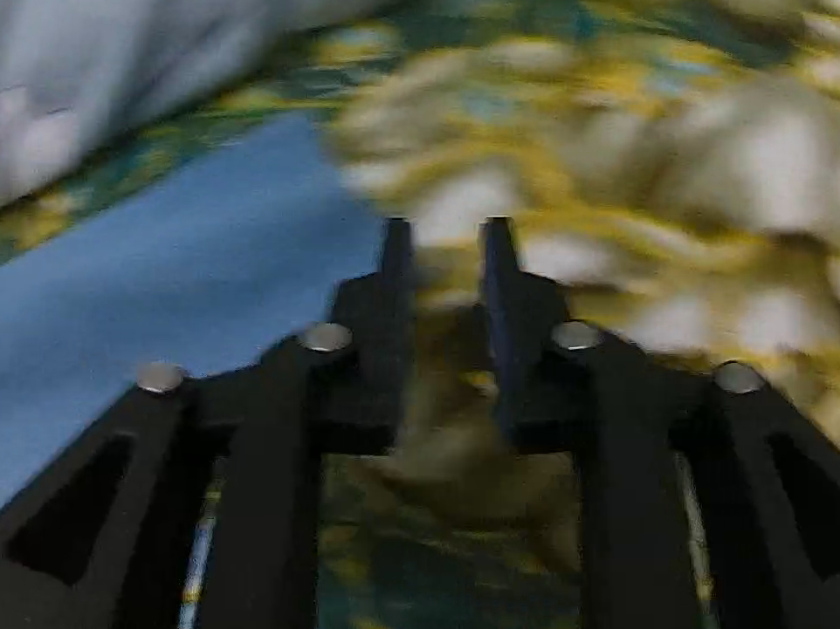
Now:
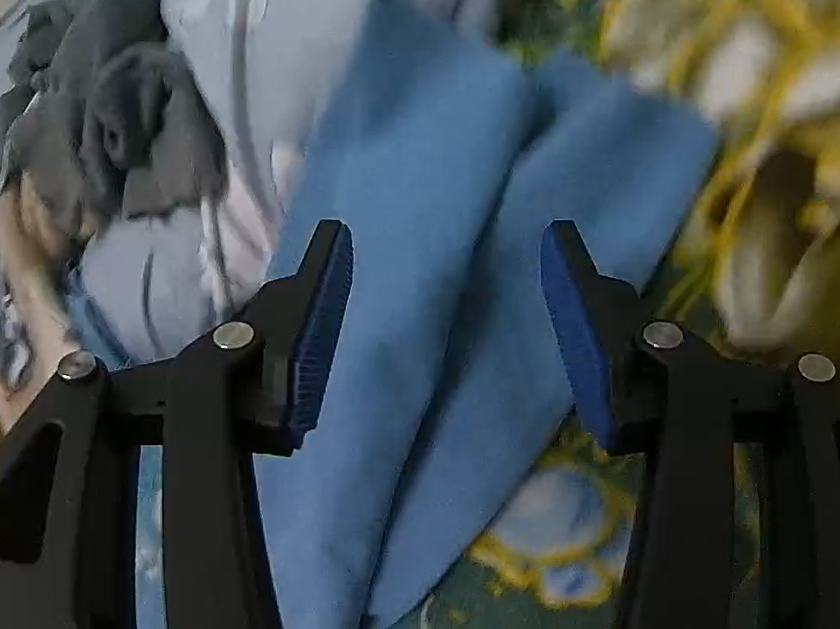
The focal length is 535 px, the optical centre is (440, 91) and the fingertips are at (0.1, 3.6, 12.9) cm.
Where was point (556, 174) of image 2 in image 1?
[235, 241]
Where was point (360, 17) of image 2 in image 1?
out of view
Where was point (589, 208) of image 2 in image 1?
[263, 285]
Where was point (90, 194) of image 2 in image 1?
out of view
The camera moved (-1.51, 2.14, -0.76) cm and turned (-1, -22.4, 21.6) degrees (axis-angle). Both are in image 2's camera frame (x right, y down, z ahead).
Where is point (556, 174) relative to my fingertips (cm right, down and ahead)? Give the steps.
Match in image 1: (235, 241)
Lens distortion: too large to triangulate
Depth ~ 15.3 cm
Right of the camera = (x - centre x) * depth / focal length = (556 - 440) * 15.3 / 535 = 3.3 cm
Down from the camera = (y - centre y) * depth / focal length = (174 - 91) * 15.3 / 535 = 2.4 cm
From the fingertips = (right, down, depth) - fingertips = (3.3, 2.4, 15.3) - (0.1, 3.6, 12.9) = (3.2, -1.2, 2.4) cm
Between the fingers? no
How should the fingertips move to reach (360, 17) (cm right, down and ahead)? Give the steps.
Match in image 1: out of view, so can't triangulate
Depth ~ 19.2 cm
Right of the camera = (x - centre x) * depth / focal length = (360 - 440) * 19.2 / 535 = -2.9 cm
Down from the camera = (y - centre y) * depth / focal length = (17 - 91) * 19.2 / 535 = -2.7 cm
From the fingertips = (right, down, depth) - fingertips = (-2.9, -2.7, 19.2) - (0.1, 3.6, 12.9) = (-3.0, -6.3, 6.3) cm
Between the fingers? no
